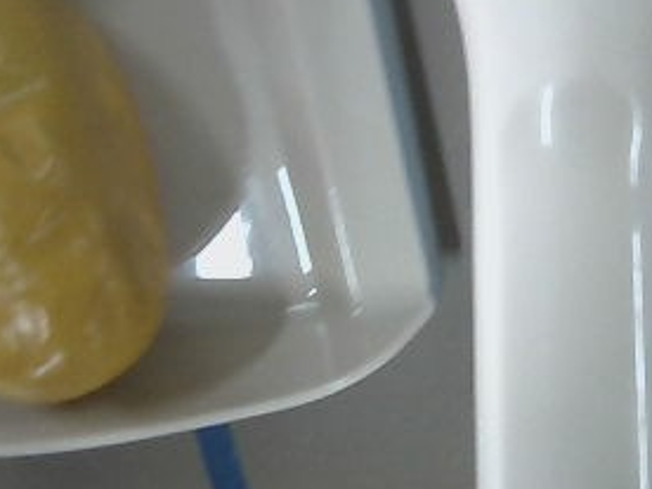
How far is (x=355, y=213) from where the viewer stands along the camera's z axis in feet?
0.924

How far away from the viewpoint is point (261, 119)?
276 millimetres

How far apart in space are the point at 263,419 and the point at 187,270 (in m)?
0.049

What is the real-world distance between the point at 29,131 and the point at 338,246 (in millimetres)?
80

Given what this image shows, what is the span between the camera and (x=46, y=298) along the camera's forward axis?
263 millimetres

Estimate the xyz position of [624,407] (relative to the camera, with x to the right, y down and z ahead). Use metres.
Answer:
(0.034, 0.019, 0.124)

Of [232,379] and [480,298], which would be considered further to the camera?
[232,379]

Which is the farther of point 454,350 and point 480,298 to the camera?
point 454,350

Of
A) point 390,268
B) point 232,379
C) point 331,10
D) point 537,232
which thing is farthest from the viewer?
point 232,379

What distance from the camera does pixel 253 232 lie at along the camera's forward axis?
0.288 m

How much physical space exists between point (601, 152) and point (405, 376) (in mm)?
184

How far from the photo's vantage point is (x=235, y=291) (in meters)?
0.296

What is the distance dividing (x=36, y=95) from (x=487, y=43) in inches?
6.00

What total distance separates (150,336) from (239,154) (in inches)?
1.99

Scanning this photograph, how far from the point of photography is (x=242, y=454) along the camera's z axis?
1.039 feet

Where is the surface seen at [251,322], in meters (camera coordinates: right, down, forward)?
(-0.019, 0.021, 0.299)

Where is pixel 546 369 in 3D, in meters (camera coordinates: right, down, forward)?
(0.025, 0.014, 0.124)

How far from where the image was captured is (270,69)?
0.887 feet

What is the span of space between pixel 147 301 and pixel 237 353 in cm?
3.6

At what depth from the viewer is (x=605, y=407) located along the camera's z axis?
0.406ft

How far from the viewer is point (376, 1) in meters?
0.259

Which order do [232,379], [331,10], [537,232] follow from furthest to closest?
[232,379] > [331,10] > [537,232]

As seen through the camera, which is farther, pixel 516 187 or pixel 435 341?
pixel 435 341
